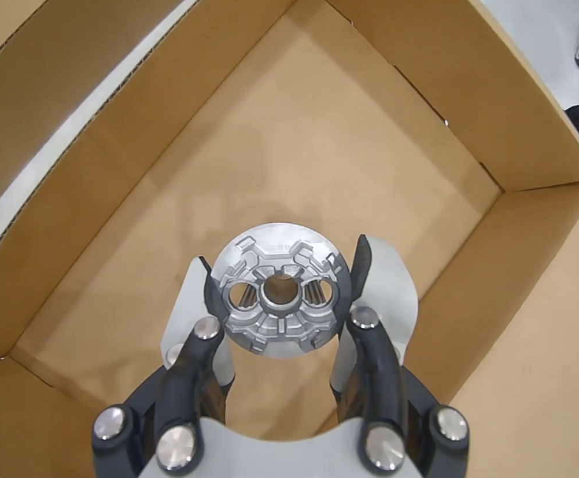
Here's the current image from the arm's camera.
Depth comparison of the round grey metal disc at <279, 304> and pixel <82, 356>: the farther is pixel <82, 356>.
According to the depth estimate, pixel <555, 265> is 15.5 centimeters from the camera.
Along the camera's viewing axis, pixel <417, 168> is 20.9 centimeters out.
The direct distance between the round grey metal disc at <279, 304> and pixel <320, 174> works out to 11.6 centimeters.
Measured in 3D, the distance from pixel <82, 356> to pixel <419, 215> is 25.6 centimeters.
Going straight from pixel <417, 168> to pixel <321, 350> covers 15.6 centimeters.
